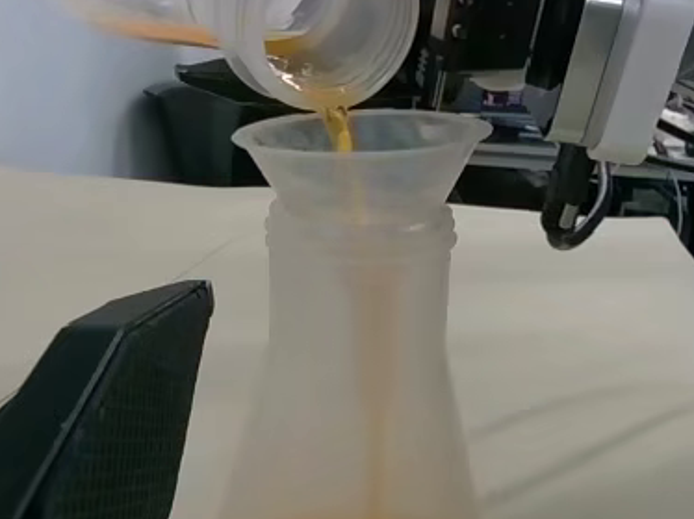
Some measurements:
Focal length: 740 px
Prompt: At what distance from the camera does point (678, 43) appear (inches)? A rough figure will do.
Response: Somewhere near 8 in.

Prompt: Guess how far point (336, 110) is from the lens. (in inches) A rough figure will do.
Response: The depth is 7 in.

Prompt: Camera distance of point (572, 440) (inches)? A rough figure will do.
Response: Looks like 12 in.

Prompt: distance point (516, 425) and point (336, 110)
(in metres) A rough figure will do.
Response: approx 0.20 m

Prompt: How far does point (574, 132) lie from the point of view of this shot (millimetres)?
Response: The depth is 209 mm.

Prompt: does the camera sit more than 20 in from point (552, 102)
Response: no

